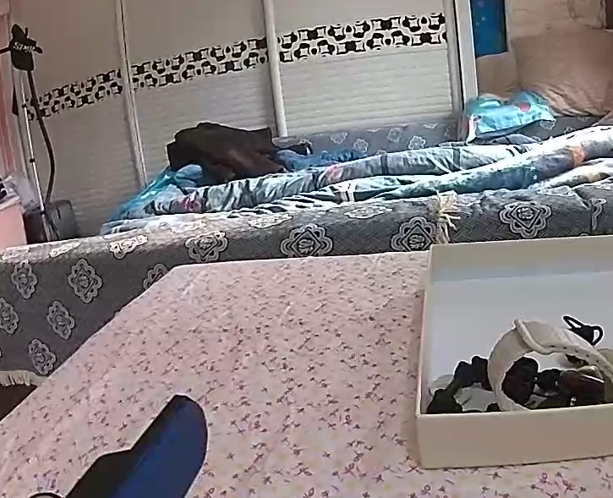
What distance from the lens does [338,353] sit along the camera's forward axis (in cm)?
36.3

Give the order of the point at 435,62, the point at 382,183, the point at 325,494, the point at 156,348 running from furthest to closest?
1. the point at 435,62
2. the point at 382,183
3. the point at 156,348
4. the point at 325,494

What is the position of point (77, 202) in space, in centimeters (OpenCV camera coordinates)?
(-158.0, -31.0, 332.2)

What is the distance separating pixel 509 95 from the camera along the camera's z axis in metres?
2.52

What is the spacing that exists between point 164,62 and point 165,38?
142 millimetres

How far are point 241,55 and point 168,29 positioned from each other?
509 millimetres

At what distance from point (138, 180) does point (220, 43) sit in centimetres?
98.0

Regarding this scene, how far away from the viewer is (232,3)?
271.3 centimetres

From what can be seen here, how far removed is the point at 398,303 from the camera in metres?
0.43

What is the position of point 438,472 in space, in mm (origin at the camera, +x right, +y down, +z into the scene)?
(60, 109, 232)

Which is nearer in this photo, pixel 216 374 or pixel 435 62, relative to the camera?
pixel 216 374

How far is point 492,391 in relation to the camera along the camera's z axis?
0.25 meters

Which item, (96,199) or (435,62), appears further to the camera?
(96,199)

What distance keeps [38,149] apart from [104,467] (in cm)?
352.3

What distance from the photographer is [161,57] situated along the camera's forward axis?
2.90 m

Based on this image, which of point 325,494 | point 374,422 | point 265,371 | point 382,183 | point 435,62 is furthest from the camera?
point 435,62

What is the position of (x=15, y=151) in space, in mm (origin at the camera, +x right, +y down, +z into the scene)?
(-2068, -658, 3206)

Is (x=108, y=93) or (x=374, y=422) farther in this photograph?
(x=108, y=93)

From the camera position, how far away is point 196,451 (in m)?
0.11

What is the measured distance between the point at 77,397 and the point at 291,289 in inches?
8.75

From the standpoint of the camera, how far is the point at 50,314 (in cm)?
99.3

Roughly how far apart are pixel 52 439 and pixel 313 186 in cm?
142.8

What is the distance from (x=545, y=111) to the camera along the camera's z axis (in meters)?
2.17
